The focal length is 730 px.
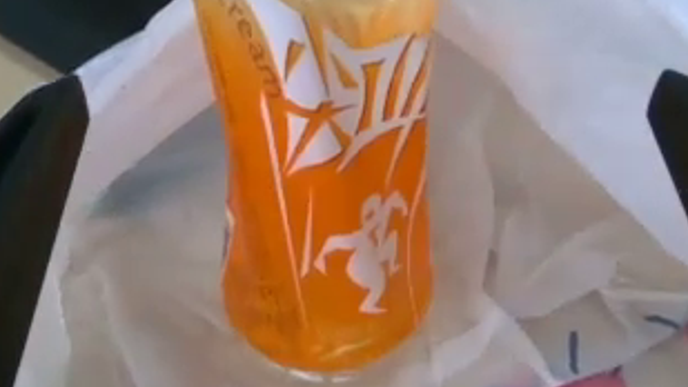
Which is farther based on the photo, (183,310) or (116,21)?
(116,21)

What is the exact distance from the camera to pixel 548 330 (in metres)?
0.237

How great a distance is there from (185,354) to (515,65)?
0.440 ft

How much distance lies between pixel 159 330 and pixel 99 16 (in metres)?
0.244

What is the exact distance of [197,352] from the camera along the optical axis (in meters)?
0.232

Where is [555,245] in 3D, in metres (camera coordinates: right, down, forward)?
(0.074, 0.018, 0.258)

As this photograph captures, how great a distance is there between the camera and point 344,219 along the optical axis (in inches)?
7.24

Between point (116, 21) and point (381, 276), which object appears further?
point (116, 21)

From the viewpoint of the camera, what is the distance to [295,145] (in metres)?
0.170

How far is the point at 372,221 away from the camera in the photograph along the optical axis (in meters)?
0.188

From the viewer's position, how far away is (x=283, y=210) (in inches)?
7.18

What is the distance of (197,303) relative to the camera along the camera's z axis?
0.242 meters

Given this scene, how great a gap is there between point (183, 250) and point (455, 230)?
0.098m

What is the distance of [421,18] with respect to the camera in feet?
0.519

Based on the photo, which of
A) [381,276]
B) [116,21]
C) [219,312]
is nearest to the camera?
[381,276]

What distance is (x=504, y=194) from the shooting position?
276 mm

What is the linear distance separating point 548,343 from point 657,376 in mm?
32

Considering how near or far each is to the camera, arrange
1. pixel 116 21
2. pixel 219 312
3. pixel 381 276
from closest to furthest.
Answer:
pixel 381 276, pixel 219 312, pixel 116 21

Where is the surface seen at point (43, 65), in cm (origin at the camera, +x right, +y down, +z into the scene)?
(-16.6, -7.0, 38.7)

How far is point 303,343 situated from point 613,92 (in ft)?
0.358

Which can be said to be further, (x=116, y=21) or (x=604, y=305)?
(x=116, y=21)

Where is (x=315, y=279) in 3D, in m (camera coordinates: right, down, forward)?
(-0.008, 0.023, 0.195)

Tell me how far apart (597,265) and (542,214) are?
0.096 feet
